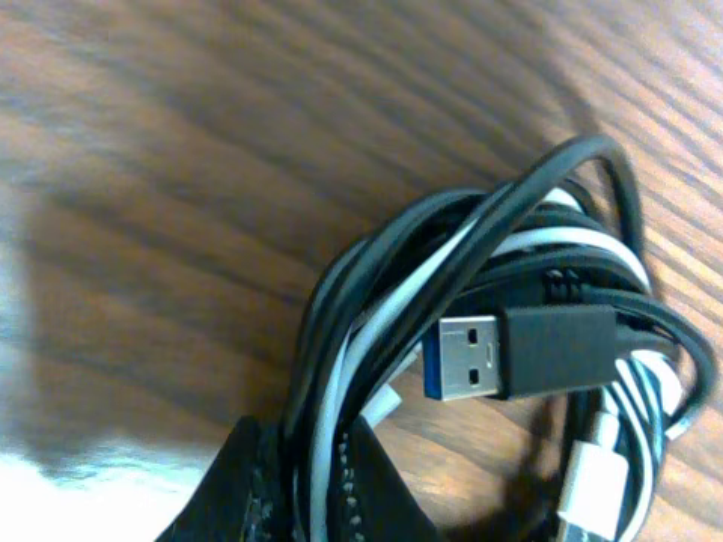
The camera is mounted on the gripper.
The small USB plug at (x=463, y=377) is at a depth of 8.4 cm.
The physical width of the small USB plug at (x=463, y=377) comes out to 1.2 cm.
